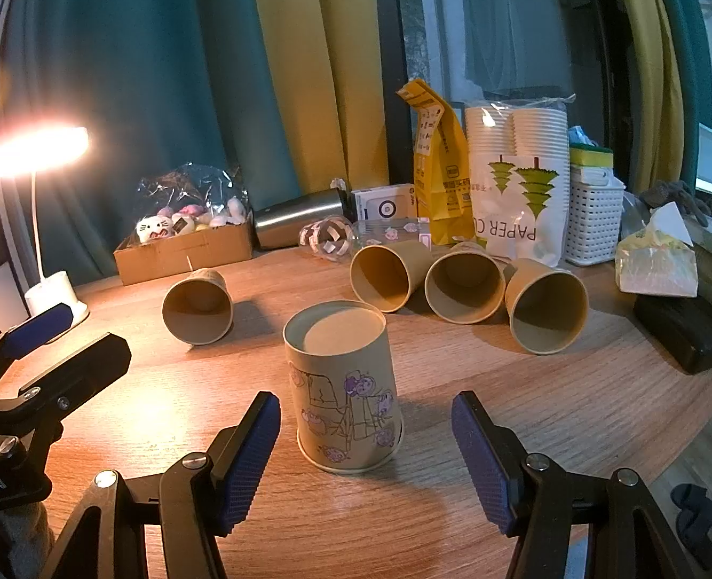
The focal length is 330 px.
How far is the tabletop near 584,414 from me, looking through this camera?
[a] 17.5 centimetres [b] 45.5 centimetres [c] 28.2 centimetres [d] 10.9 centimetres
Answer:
[a] 17.5 centimetres
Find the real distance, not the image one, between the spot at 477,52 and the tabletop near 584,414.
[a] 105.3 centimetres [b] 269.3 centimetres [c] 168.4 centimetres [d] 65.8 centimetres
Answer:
[c] 168.4 centimetres
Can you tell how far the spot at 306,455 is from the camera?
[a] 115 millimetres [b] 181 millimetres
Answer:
[b] 181 millimetres
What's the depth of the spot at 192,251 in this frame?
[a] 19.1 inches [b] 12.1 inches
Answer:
[a] 19.1 inches
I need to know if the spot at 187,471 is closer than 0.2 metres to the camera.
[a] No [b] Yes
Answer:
[b] Yes
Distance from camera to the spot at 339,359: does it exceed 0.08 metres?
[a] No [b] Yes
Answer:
[b] Yes
